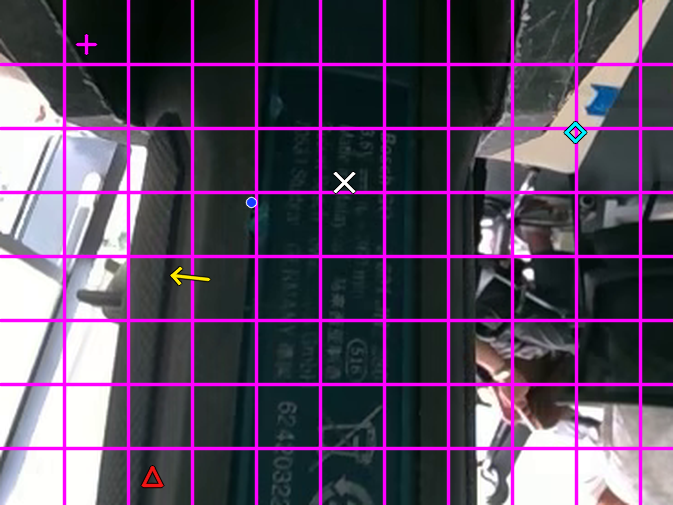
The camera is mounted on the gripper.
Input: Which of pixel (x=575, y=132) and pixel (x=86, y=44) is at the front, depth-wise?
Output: Pixel (x=86, y=44)
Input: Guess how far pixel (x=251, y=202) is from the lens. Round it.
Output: 0.06 meters
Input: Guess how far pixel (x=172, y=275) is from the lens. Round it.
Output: 0.07 meters
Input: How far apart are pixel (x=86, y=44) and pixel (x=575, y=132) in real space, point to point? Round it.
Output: 0.60 meters
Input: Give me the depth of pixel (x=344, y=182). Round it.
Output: 0.07 meters
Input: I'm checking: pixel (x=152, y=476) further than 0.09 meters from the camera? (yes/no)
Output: No
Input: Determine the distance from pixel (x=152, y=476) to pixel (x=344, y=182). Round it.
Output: 0.03 meters
